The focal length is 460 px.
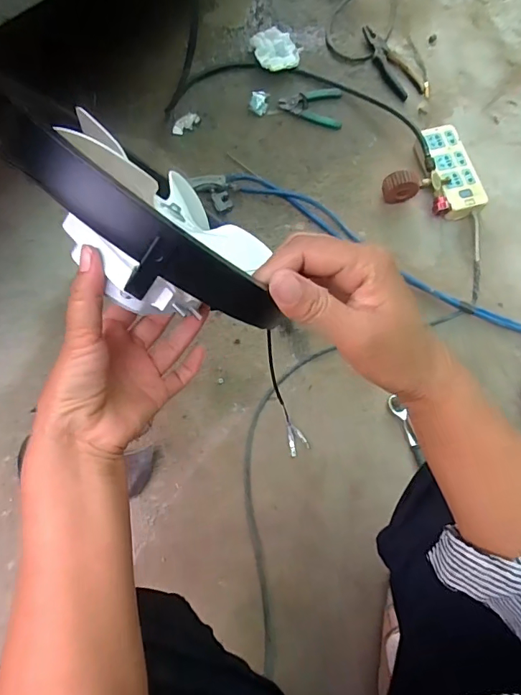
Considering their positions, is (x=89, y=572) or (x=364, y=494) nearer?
(x=89, y=572)

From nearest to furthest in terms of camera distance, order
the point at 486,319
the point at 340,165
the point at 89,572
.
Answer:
the point at 89,572
the point at 486,319
the point at 340,165

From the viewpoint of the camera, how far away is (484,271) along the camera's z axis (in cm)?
82.0

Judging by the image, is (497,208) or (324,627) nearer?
(324,627)

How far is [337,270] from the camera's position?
0.831 ft

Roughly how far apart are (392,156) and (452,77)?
22.1cm

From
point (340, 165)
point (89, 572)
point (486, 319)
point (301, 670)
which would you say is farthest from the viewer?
point (340, 165)

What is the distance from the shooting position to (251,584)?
64.1 cm

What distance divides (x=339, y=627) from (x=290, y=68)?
0.99 m

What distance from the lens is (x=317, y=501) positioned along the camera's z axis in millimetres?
694

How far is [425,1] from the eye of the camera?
3.247ft

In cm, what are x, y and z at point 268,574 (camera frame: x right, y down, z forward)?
(1.2, 32.2, 65.1)

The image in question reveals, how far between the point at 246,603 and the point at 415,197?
2.411ft

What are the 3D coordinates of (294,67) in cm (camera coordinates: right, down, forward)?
(6.9, -56.2, 92.1)

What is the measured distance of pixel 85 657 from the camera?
258mm

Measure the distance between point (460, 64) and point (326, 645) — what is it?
1071 mm

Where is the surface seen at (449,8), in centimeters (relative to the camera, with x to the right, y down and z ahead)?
(40.3, -72.2, 97.7)

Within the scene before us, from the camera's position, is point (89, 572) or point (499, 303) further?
point (499, 303)

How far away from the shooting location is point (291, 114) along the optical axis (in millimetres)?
899

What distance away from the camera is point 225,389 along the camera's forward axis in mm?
732

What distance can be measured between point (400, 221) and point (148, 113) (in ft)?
1.69

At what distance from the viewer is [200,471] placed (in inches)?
27.22

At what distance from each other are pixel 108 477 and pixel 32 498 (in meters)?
0.04
